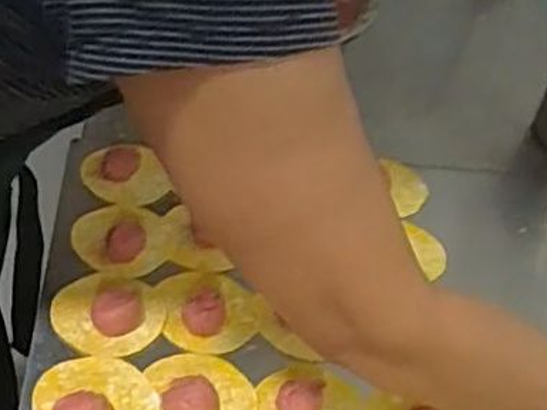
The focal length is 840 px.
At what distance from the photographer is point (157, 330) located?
632 mm

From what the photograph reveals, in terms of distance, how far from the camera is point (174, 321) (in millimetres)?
637

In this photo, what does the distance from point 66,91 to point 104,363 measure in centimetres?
23.3

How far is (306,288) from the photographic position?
0.449 metres

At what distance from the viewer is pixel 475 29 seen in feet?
3.930

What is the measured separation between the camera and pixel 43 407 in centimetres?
57.2

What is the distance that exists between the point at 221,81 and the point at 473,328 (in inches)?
8.14

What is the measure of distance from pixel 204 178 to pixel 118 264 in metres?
0.278

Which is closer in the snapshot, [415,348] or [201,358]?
[415,348]

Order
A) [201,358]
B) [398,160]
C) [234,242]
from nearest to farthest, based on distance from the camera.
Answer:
[234,242], [201,358], [398,160]

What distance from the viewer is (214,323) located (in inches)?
24.86

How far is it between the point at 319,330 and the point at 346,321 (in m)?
0.018

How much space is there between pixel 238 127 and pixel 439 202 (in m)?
0.586

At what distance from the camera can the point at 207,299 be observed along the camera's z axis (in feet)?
2.091

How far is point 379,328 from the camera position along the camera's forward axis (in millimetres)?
462

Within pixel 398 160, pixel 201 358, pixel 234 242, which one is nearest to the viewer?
pixel 234 242

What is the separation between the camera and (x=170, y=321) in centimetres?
64.0

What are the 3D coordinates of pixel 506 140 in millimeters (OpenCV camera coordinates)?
(255, -71, 947)

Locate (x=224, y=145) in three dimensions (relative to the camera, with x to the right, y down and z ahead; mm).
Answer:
(-24, -28, 404)

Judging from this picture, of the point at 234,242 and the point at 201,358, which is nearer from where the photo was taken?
the point at 234,242

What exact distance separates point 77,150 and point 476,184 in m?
0.445

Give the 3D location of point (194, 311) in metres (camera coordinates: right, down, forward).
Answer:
(-0.061, 0.081, 0.636)
